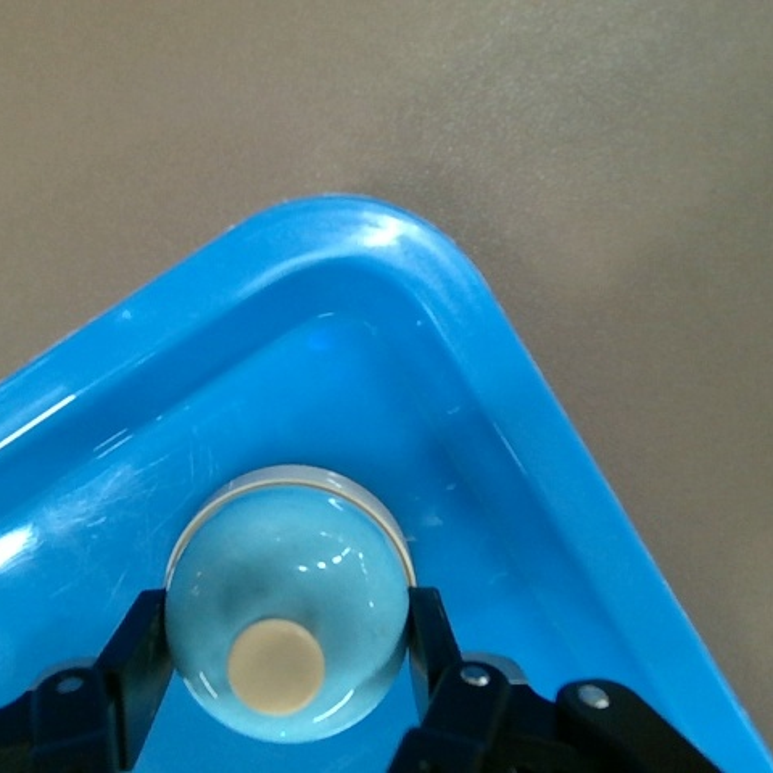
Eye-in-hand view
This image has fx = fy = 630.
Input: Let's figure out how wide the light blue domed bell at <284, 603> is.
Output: 54mm
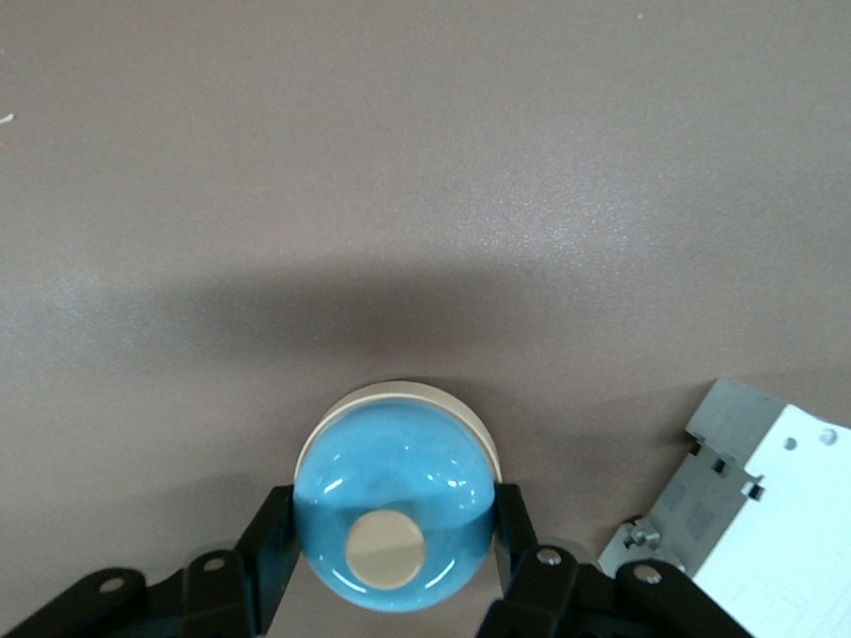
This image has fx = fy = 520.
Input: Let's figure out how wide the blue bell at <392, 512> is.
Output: 54mm
